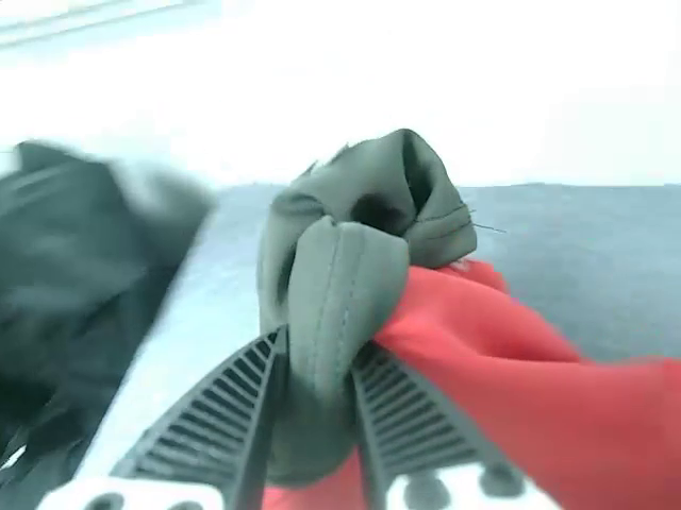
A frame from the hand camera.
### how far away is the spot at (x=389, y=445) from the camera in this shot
8.7 cm.

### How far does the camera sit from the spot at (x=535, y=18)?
38.2 cm.

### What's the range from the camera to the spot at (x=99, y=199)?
67.6 cm.

